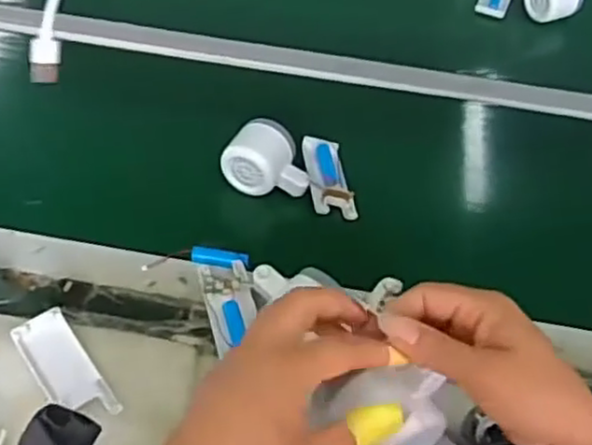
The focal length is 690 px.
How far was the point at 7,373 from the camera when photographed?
1.697 feet

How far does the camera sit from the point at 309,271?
0.549 meters

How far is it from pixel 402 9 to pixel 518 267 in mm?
605

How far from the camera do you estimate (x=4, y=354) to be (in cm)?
52.5

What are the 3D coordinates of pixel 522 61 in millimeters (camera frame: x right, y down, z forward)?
(304, -216, 931)

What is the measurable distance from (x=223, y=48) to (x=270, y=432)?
0.572 m

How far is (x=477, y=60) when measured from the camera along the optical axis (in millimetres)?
946

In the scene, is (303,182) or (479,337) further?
(303,182)

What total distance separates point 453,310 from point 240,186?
319 millimetres

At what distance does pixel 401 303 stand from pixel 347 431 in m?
0.086

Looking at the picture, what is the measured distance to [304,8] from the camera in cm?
103.6

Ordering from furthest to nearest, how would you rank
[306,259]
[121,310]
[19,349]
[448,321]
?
[306,259] > [121,310] > [19,349] > [448,321]

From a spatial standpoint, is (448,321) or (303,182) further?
(303,182)

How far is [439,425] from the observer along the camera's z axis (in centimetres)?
40.9

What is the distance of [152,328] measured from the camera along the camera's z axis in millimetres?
561

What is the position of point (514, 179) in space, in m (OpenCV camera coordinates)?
(0.403, -0.079, 1.289)

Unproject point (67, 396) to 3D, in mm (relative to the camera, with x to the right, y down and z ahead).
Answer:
(-164, 125, 500)

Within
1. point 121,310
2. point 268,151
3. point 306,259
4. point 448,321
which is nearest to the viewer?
point 448,321

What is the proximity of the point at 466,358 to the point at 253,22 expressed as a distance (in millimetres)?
808

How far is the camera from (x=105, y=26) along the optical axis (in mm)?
798

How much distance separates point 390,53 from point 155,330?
0.604 meters

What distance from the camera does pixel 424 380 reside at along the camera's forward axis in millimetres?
395

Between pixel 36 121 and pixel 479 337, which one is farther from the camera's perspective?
pixel 36 121
